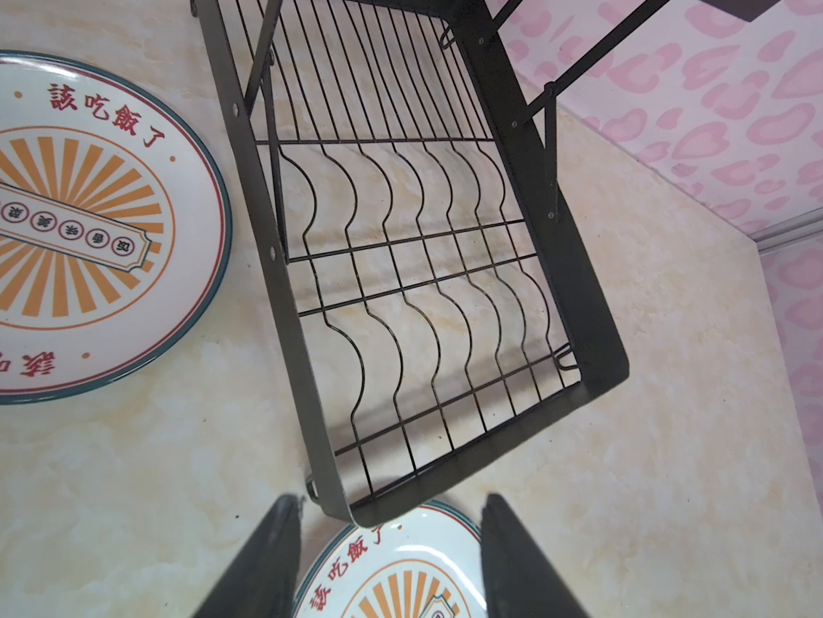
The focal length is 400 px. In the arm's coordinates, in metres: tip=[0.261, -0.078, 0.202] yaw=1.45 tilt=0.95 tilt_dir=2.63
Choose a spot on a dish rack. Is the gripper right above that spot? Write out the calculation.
Dish rack: pixel (448, 330)
Going straight down, the gripper lands at: (246, 480)
Offset right in the image ≈ 0.154 m
Offset up in the image ≈ 0.110 m
Image right, in the arm's axes = (cos(yaw), sin(yaw)) = (cos(1.45), sin(1.45)) = (0.121, 0.993)
Image up, in the arm's axes = (-sin(yaw), cos(yaw)) = (-0.993, 0.121)
Move = offset right × image right + offset up × image up = 0.154 × (0.121, 0.993) + 0.110 × (-0.993, 0.121) = (-0.091, 0.166) m
New position = tip + move = (0.261, -0.078) + (-0.091, 0.166) = (0.170, 0.088) m
Length of the move = √((-0.091)² + 0.166²) = 0.189 m
Lined up (within 0.02 m)? 0.189 ≥ 0.02, so no
